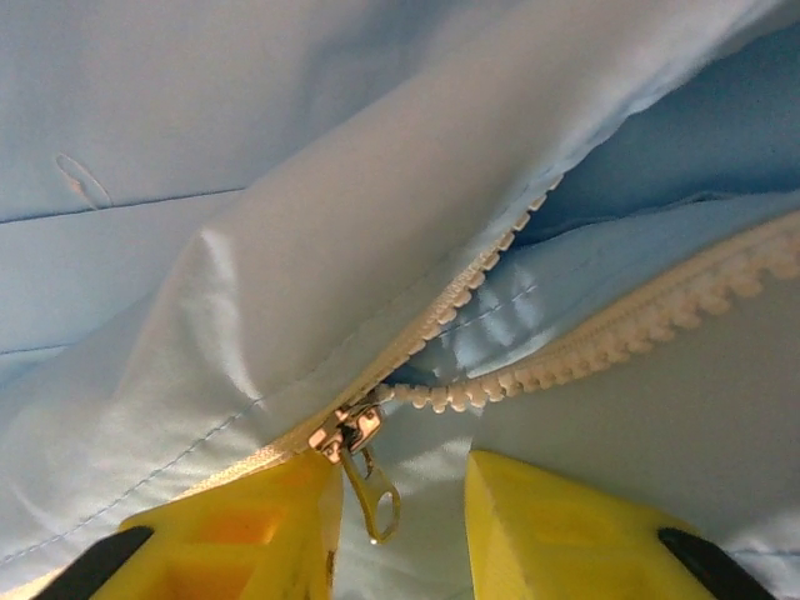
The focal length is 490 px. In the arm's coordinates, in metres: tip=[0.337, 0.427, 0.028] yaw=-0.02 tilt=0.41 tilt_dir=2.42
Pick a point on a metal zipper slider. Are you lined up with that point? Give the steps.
Metal zipper slider: at (344, 431)
Going straight down, the gripper lands at: (406, 473)
Error right in the picture ≈ -0.010 m
Error up in the picture ≈ 0.010 m
Picture right, in the arm's axes = (cos(yaw), sin(yaw)) = (cos(-0.02), sin(-0.02)) = (1.000, -0.020)
Picture up, in the arm's axes = (-sin(yaw), cos(yaw)) = (0.020, 1.000)
Move = error right · picture right + error up · picture up = -0.010 · (1.000, -0.020) + 0.010 · (0.020, 1.000) = (-0.010, 0.010) m
Goal = tip + move = (0.337, 0.427) + (-0.010, 0.010) = (0.327, 0.437) m
Length of the move = √((-0.010)² + 0.010²) = 0.014 m
Lined up (within 0.02 m)? 0.014 < 0.02, so yes
